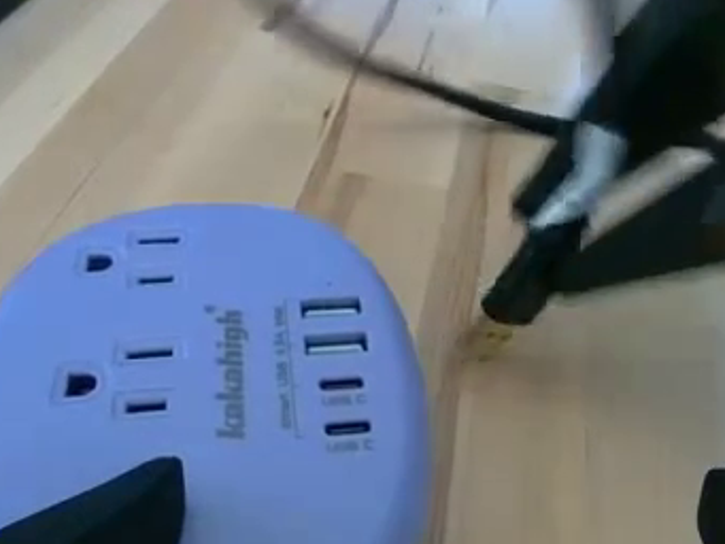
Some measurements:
Q: If a robot that mixes up left and right were told to grab the one on the left in this view, which of the purple power hub or the topmost USB port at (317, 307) would it grab?
A) the purple power hub
B) the topmost USB port
A: B)
Q: Tap the topmost USB port on its right side, camera view. Does the topmost USB port end up closer or farther, relative to the purple power hub?
A) farther
B) closer
A: B)
